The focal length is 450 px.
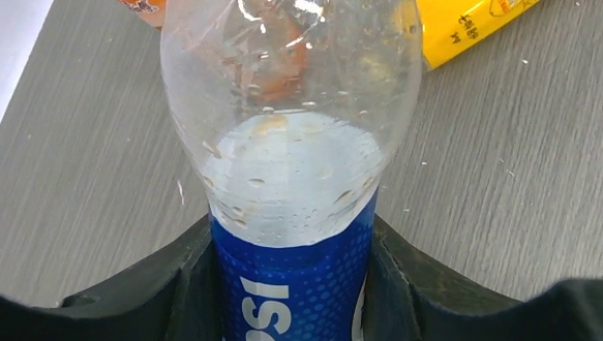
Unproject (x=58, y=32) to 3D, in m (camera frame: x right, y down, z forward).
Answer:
(-0.304, -0.173, 0.550)

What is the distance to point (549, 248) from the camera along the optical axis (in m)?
0.265

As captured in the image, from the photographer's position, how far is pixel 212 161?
8.6 centimetres

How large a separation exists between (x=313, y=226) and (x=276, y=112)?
0.084ft

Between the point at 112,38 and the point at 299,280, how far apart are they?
0.487m

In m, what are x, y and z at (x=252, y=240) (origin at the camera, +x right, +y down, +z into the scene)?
(-0.010, 0.014, 0.093)

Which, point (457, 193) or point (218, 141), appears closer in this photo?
point (218, 141)

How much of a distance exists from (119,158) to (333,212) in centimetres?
40.3

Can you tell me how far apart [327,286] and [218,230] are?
2.8 cm

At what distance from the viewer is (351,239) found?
0.328 feet

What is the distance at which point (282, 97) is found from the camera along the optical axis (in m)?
0.078

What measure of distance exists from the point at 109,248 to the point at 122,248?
1.8 centimetres

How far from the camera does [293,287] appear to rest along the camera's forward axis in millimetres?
99

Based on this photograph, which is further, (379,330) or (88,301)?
(379,330)

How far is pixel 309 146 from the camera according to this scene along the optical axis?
8.1cm

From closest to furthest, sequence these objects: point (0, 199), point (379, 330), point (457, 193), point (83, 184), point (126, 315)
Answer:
point (126, 315)
point (379, 330)
point (457, 193)
point (83, 184)
point (0, 199)

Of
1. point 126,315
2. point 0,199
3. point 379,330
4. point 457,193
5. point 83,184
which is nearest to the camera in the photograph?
point 126,315

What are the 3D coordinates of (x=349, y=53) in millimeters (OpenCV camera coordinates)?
(8, -21, 78)

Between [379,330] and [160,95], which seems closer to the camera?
[379,330]

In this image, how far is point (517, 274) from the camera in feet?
0.883

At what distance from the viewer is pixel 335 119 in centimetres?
8.1

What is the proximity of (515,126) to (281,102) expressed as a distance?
255mm

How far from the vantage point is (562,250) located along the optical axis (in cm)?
26.2
